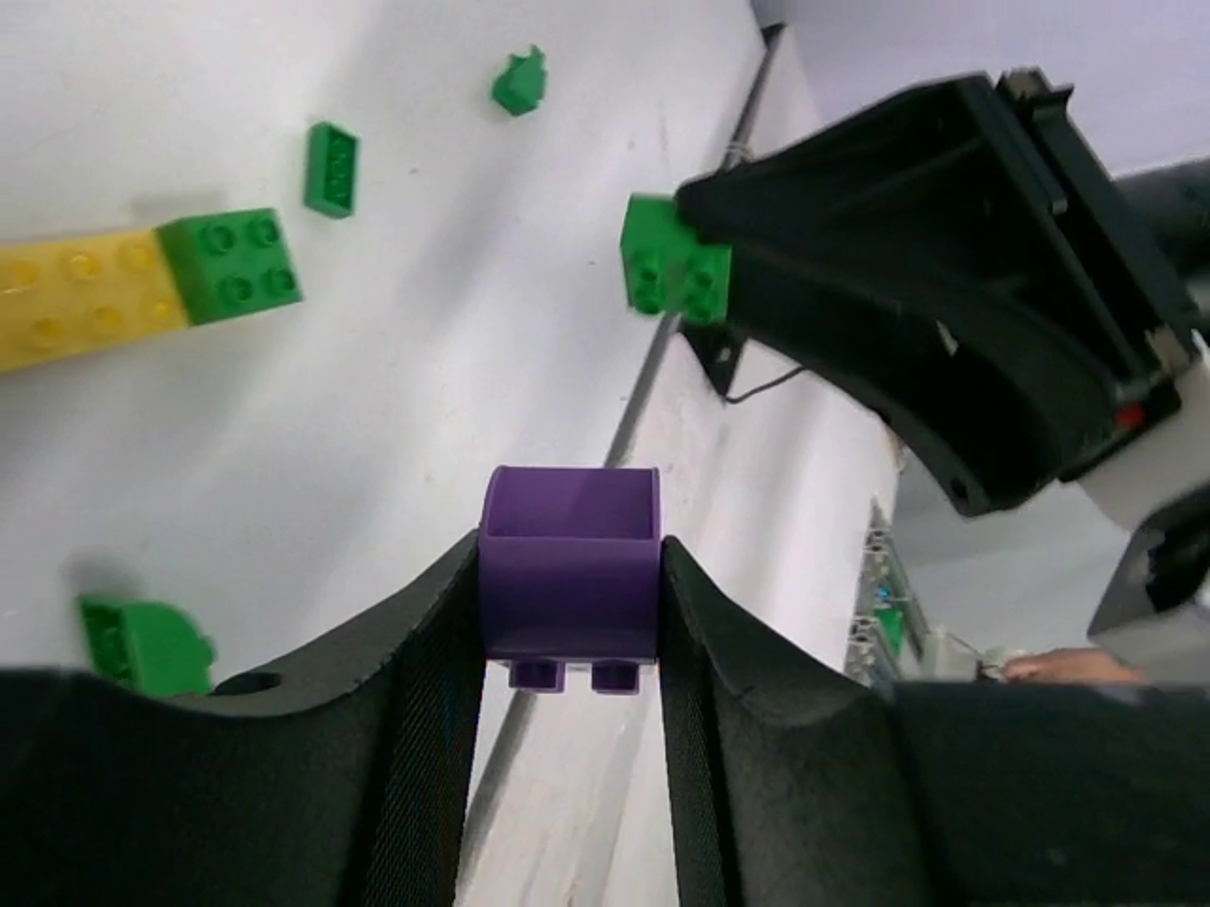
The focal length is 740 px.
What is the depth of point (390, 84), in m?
0.32
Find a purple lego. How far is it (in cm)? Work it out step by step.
Location: (570, 537)
Opposite edges: (568, 661), (571, 469)
Span in pixels = sqrt((571 - 568)^2 + (661 - 469)^2) = 192 px
True span: about 3.6 cm
Distance from the camera = focal length * true span / span in pixels = 740 * 3.6 / 192 = 13.9 cm
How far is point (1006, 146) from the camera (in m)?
0.18
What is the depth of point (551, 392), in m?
0.41
